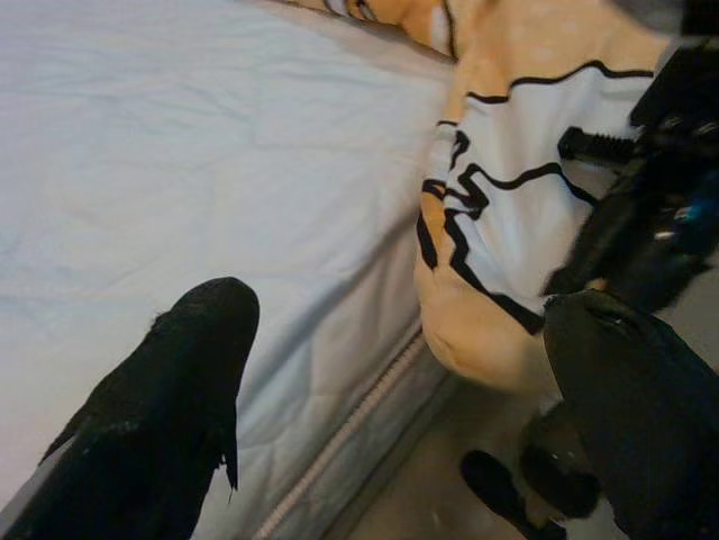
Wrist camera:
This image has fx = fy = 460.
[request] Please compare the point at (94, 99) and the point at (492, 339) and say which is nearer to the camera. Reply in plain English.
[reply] The point at (492, 339), by the look of it.
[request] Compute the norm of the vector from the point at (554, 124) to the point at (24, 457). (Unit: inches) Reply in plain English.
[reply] I'd say 13.1 in.
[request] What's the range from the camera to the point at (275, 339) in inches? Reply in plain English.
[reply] Estimated at 10.8 in.
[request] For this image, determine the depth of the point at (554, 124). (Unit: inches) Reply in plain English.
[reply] I'd estimate 10.1 in.
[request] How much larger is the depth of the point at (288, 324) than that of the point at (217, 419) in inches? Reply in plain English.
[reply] That's about 8.1 in.
